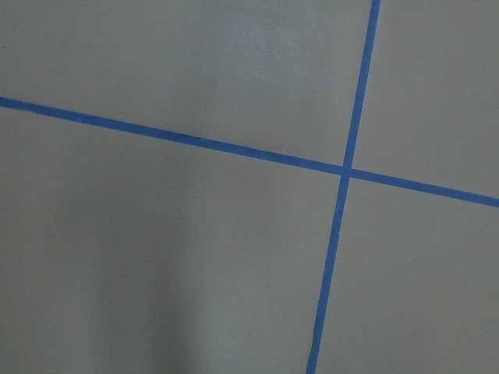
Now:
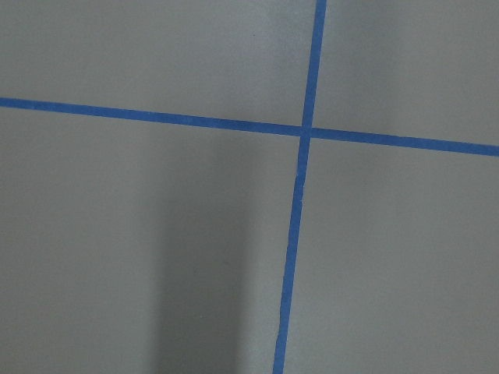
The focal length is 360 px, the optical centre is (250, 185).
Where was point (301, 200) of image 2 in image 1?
[337, 233]
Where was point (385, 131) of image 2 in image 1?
[411, 177]
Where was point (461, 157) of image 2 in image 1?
[469, 205]
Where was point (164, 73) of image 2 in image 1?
[220, 103]
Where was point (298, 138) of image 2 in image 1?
[338, 176]
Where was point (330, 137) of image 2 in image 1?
[366, 178]
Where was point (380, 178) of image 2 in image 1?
[405, 218]
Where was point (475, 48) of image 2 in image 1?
[484, 116]
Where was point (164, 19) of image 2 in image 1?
[224, 52]
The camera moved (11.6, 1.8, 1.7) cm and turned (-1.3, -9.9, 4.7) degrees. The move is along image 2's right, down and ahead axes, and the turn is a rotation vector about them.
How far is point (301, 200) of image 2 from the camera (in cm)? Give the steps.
In image 1: (337, 233)
Lens distortion: small
With the camera's turn undone = (337, 233) rotated by (1.3, 9.9, -4.7) degrees = (410, 217)
Disparity in x = 410 - 301 = 109 px
Pixels from centre = 410 - 250 = 160 px
Depth = (focal length · move right - pixels from centre · move ahead) / disparity = (360 · 11.6 - 160 · 1.7) / 109 = (4176 - 272) / 109 = 3904 / 109 = 35.8 cm
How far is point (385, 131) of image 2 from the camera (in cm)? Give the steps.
In image 1: (411, 177)
Lens distortion: small
With the camera's turn undone = (411, 177) rotated by (1.3, 9.9, -4.7) degrees = (491, 150)
Disparity in x = 491 - 385 = 106 px
Pixels from centre = 491 - 250 = 241 px
Depth = (focal length · move right - pixels from centre · move ahead) / disparity = (360 · 11.6 - 241 · 1.7) / 106 = (4176 - 409.7) / 106 = 3766.3 / 106 = 35.5 cm
